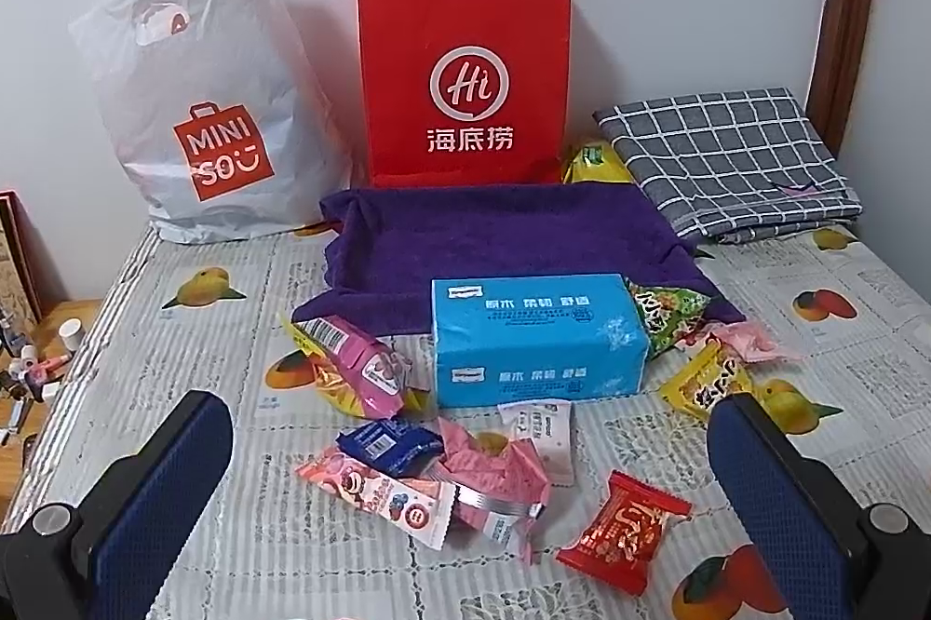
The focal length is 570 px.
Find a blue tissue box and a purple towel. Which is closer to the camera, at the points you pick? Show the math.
Blue tissue box: at (508, 336), depth ~ 39.0 cm
Purple towel: at (399, 239), depth ~ 60.6 cm
Comparison: 39.0 < 60.6
Closer: blue tissue box
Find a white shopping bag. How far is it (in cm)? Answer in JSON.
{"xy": [213, 109], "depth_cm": 52.2}
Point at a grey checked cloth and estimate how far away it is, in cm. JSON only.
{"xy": [731, 164], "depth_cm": 68.3}
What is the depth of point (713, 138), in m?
0.703
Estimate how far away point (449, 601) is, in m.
0.271
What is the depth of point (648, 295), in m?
0.450
